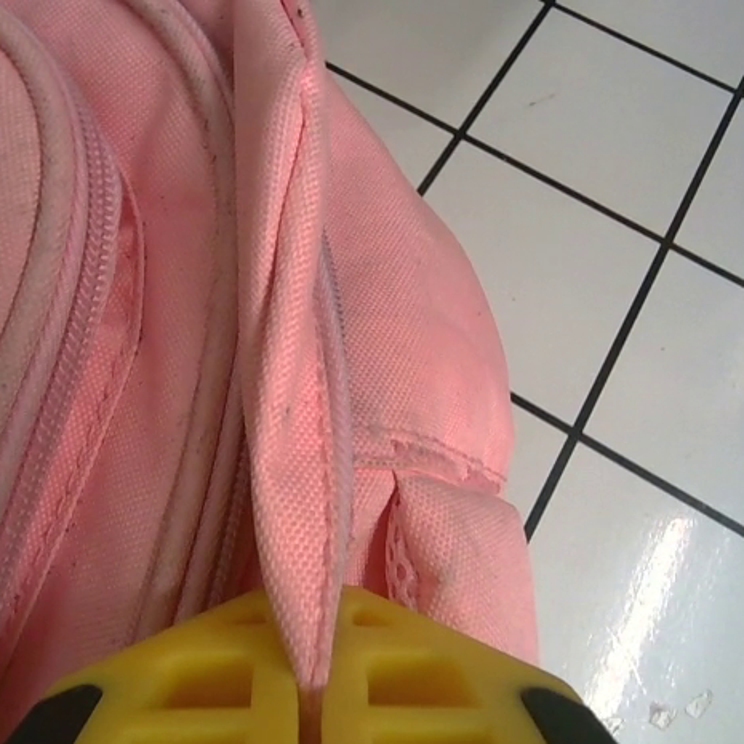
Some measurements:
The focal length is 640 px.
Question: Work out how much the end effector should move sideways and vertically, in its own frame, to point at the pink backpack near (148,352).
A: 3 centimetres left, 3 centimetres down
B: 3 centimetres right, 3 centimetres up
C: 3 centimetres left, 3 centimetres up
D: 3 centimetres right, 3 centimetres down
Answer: C

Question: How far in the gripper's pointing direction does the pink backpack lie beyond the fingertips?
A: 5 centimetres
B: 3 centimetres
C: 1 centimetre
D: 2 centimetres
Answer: B

